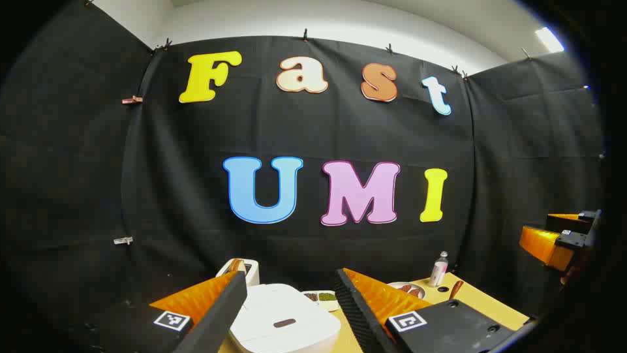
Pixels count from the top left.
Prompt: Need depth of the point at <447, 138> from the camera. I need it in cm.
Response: 95.4 cm

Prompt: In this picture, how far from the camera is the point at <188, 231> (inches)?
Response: 30.0 in

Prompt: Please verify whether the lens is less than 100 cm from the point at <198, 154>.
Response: Yes

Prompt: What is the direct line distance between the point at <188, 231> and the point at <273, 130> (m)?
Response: 0.629 m

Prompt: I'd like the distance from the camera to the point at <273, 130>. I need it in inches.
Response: 33.0 in

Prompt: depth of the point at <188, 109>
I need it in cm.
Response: 78.4 cm

